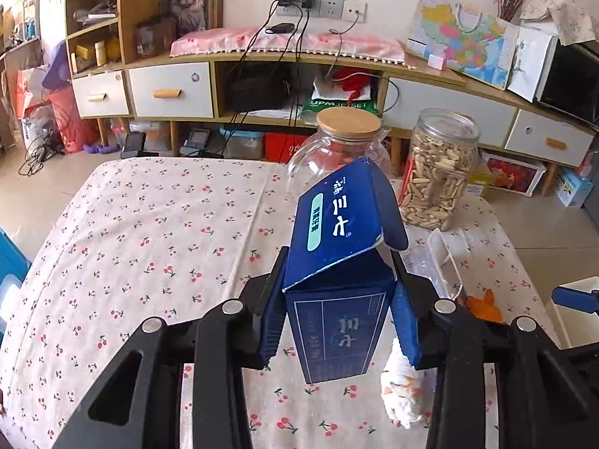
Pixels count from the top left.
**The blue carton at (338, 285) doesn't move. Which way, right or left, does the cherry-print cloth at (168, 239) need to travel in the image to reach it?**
right

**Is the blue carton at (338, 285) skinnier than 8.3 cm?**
yep

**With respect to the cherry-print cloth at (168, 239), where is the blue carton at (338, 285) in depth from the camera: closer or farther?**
closer

